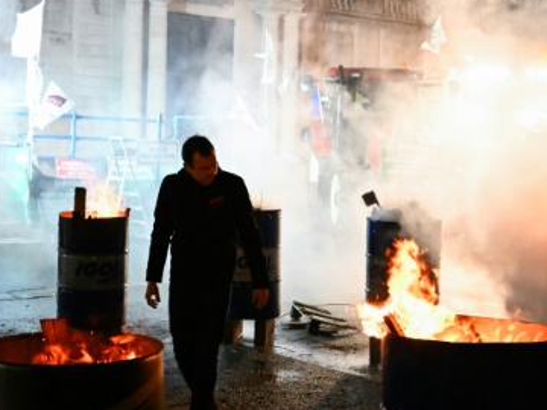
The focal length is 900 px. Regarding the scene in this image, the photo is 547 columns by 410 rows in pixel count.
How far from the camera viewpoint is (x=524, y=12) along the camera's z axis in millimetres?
33773

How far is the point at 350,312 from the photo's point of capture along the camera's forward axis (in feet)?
31.0

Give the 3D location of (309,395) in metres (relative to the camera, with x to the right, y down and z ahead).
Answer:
(0.24, 1.31, 6.34)

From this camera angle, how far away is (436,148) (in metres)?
15.9

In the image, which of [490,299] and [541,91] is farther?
[541,91]

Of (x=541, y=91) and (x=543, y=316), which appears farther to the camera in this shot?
(x=541, y=91)

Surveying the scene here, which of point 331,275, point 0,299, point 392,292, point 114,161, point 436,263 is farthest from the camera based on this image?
point 114,161

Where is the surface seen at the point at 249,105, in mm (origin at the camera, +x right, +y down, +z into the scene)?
(-624, -2628, 23695)

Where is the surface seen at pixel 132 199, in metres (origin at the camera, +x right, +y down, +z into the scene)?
(-2.64, -0.10, 16.76)

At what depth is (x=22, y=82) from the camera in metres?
19.3

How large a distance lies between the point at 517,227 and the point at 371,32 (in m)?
19.8

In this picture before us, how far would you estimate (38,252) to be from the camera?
1268 cm

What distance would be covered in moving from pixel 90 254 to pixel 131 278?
4.45 m

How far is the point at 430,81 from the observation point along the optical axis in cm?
1723

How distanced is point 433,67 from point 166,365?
22559 mm

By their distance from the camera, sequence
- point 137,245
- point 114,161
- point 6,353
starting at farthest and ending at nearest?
point 114,161 → point 137,245 → point 6,353

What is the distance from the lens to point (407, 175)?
15959 mm

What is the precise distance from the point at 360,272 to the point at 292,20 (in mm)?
13351

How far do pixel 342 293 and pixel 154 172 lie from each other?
24.8 ft

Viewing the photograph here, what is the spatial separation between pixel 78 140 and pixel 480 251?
37.4 feet

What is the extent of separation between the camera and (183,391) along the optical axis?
6.26 metres

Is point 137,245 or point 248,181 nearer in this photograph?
point 137,245

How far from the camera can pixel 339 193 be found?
1715cm
